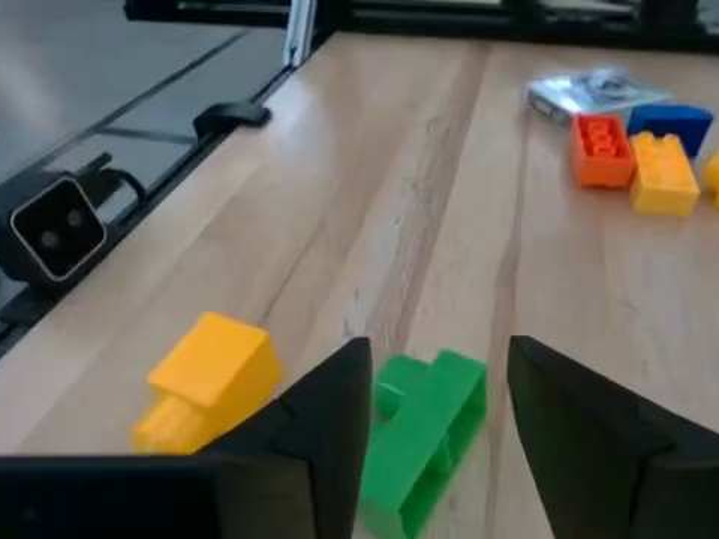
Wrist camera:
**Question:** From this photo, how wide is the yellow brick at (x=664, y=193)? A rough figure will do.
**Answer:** 34mm

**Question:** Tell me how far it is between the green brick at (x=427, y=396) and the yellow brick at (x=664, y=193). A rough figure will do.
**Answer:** 211mm

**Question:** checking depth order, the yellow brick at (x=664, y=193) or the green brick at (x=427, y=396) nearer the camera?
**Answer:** The green brick

